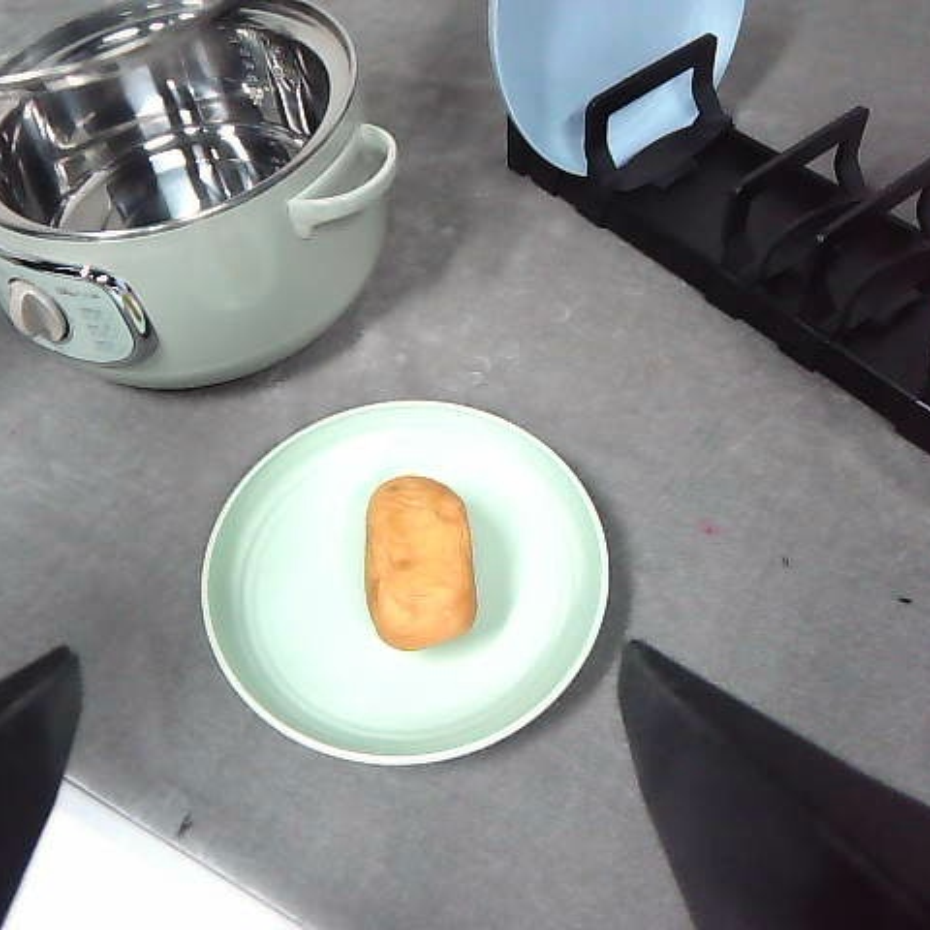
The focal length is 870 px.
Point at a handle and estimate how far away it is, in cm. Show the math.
Position in the image: (309, 212)
Edge pixels: (300, 237), (392, 137)
Size in the image = √((392 − 300)² + (237 − 137)²) = 136 px
Actual size ≈ 7.3 cm
Distance from the camera = focal length × actual size ÷ size in the image = 870 × 7.3 ÷ 136 = 46.7 cm
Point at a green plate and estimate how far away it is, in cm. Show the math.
Position in the image: (301, 650)
Edge pixels: (202, 583), (607, 583)
Size in the image = 607 − 202 = 405 px
Actual size ≈ 19.7 cm
Distance from the camera = focal length × actual size ÷ size in the image = 870 × 19.7 ÷ 405 = 42.3 cm
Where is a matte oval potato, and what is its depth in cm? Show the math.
Position in the image: (417, 566)
Edge pixels: (412, 478), (425, 646)
Size in the image = √((425 − 412)² + (646 − 478)²) = 169 px
Actual size ≈ 8.3 cm
Distance from the camera = focal length × actual size ÷ size in the image = 870 × 8.3 ÷ 169 = 42.7 cm
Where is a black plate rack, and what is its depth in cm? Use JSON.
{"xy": [826, 295], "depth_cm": 47.6}
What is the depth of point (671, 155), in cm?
58.0
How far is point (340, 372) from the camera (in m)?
0.540
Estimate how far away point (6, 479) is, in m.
0.529
